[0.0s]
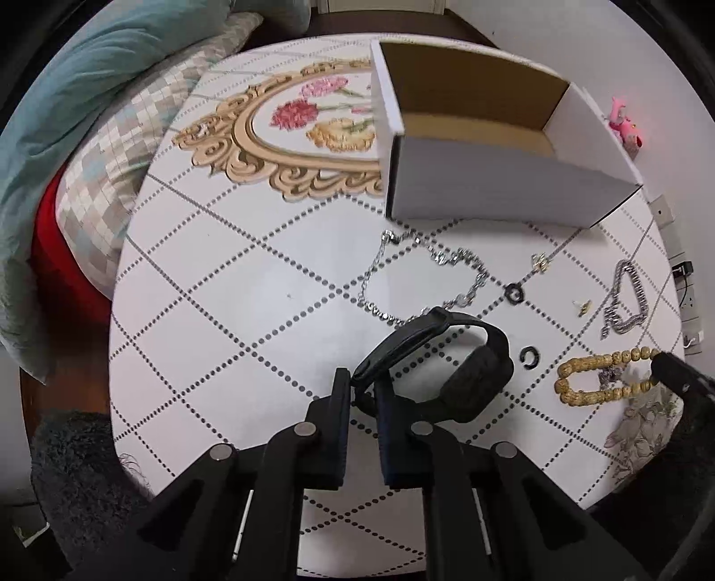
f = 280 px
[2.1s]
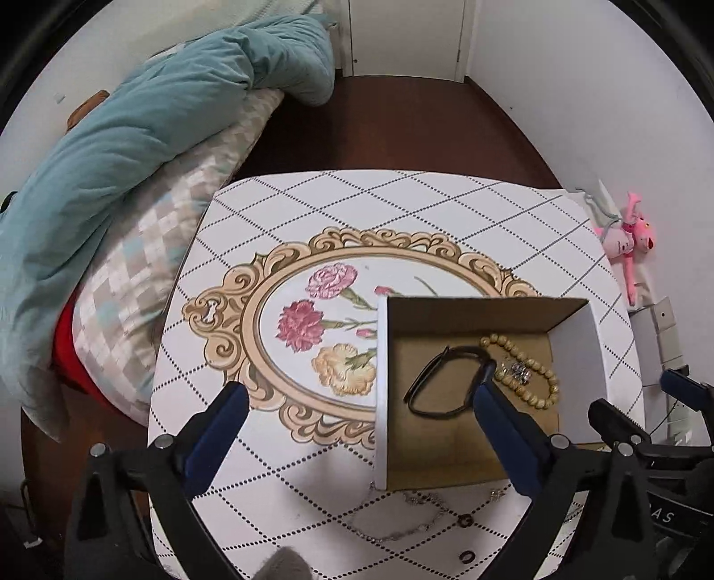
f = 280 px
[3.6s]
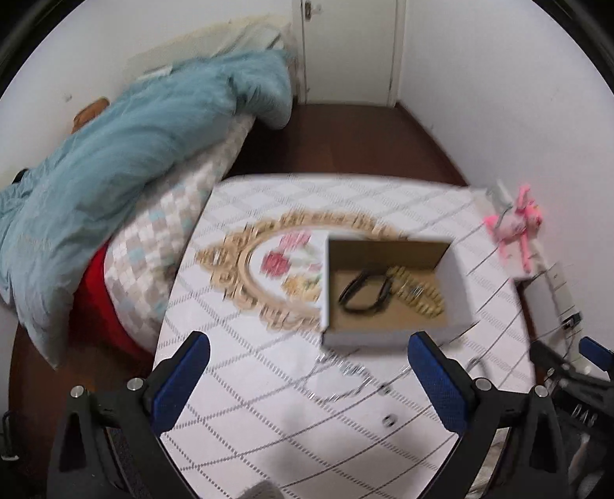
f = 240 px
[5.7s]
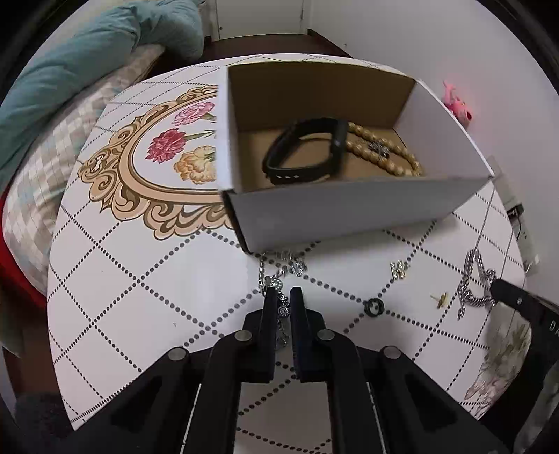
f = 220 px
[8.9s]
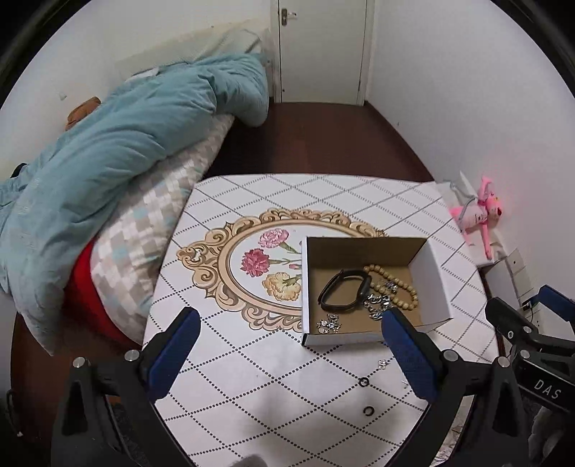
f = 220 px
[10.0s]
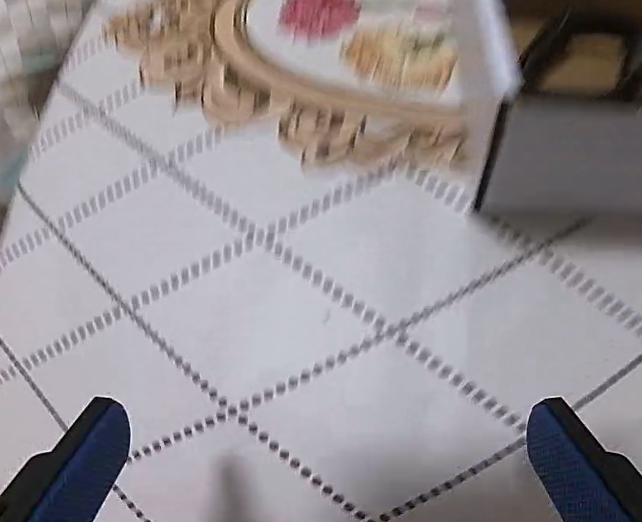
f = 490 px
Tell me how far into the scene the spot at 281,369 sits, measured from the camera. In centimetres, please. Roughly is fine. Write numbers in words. Seventeen centimetres
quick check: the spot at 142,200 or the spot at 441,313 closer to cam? The spot at 441,313
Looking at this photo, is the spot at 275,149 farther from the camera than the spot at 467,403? Yep
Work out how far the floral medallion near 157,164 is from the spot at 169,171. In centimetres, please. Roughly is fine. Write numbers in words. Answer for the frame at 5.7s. Two centimetres
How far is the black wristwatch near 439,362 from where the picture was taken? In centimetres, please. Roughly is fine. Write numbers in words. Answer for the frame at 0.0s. Fifteen centimetres
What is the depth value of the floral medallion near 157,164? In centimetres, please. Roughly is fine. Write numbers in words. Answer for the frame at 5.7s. Seventeen centimetres
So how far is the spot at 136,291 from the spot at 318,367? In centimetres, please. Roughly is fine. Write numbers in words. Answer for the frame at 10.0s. Eight centimetres
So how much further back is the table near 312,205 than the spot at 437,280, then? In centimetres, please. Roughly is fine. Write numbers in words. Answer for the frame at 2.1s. Five centimetres
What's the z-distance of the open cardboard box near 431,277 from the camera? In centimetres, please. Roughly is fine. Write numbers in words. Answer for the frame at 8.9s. Twenty-five centimetres
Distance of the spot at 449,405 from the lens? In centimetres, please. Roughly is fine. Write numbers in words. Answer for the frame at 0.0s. Twelve centimetres
